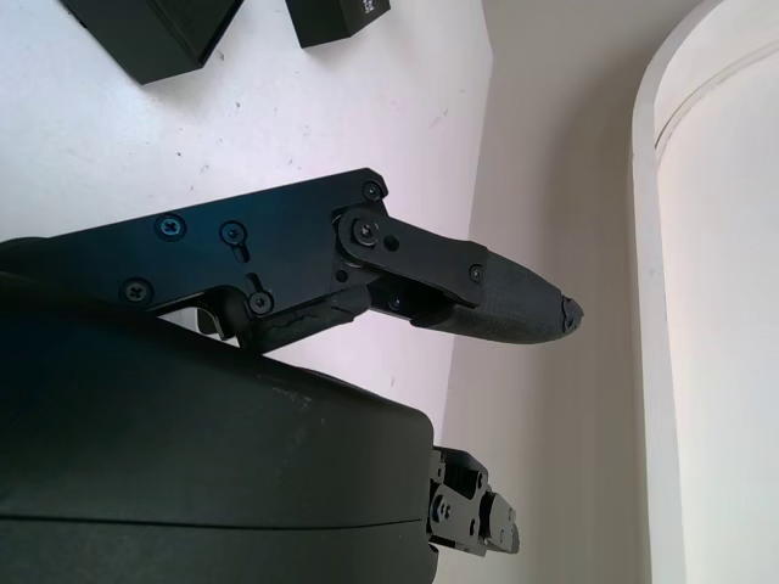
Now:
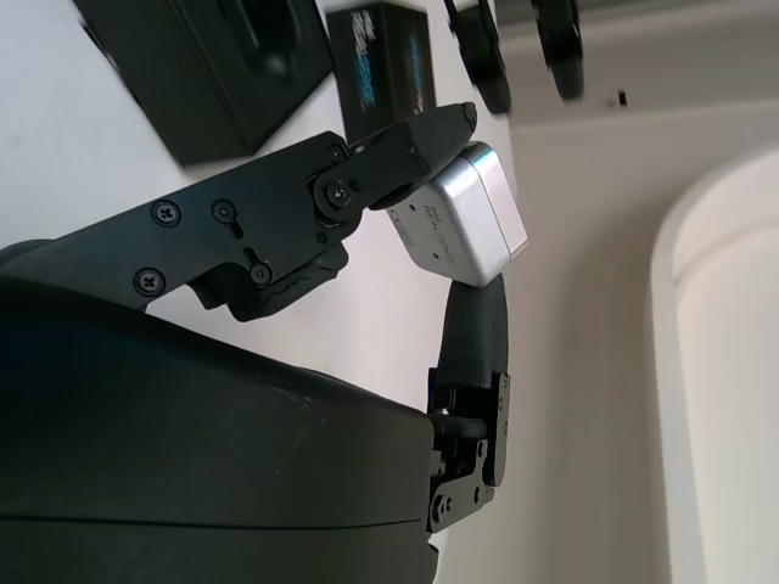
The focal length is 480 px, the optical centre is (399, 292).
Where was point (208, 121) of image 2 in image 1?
[153, 35]
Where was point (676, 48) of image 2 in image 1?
out of view
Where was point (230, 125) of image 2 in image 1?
[175, 37]
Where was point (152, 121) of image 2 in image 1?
[100, 43]
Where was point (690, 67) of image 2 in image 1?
out of view
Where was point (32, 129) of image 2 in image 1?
out of view
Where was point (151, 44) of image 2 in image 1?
out of view
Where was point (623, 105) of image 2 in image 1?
out of view
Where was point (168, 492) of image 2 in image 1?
on the gripper
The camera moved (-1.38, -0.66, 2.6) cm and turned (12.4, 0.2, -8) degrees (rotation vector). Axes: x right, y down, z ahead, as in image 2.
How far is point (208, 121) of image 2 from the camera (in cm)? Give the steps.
Match in image 1: (153, 35)
Lens distortion: small
With the camera's turn undone = (153, 35) rotated by (-12.4, -0.2, 8) degrees = (201, 128)
Parallax in x = 201 − 208 = -7 px, too small to triangulate
Depth by eye ≈ 17.7 cm
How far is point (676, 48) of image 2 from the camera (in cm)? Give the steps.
Match in image 1: out of view, so can't triangulate
Depth by eye ≈ 117.8 cm
